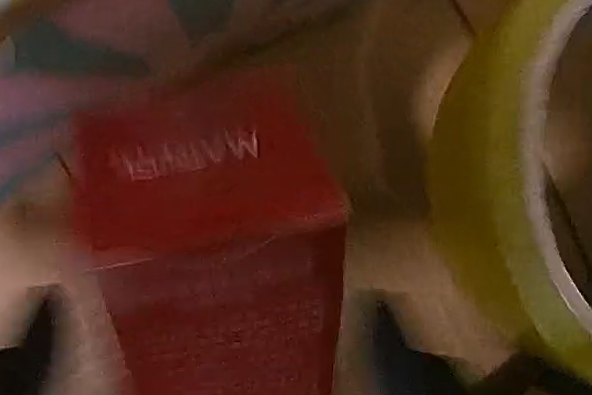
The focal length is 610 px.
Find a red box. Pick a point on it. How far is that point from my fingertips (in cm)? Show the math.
Where the fingertips would meet: pixel (215, 307), depth ≈ 13.1 cm
Red box: pixel (207, 203), depth ≈ 7.4 cm
Forward = object depth - fingertip depth = 7.4 - 13.1 = -5.7 cm
Right of the fingertips ≈ -0.1 cm
Down from the fingertips ≈ -2.8 cm
Straight-line distance = sqrt(forward^2 + right^2 + down^2) = sqrt((-5.7)^2 + (-0.1)^2 + (-2.8)^2) = 6.4 cm
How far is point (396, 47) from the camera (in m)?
0.184
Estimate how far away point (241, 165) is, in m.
0.079
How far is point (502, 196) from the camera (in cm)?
9.0
